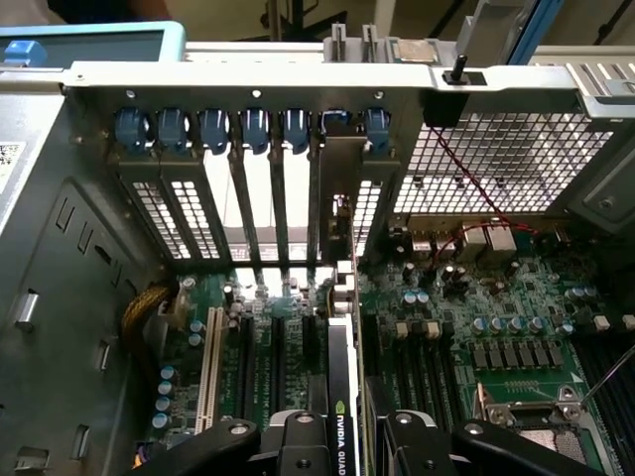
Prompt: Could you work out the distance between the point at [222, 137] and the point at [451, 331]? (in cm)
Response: Looks like 18.1 cm.

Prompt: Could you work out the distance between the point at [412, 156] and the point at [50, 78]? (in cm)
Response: Looks like 17.8 cm.

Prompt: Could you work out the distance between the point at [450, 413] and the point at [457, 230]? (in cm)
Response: Looks like 12.4 cm.

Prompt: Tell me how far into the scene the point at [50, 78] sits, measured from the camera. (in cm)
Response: About 16.2 cm from the camera.

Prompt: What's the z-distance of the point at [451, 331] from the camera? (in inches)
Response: About 9.8 in.

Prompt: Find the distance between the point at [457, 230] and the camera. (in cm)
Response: I'd say 28.4 cm.

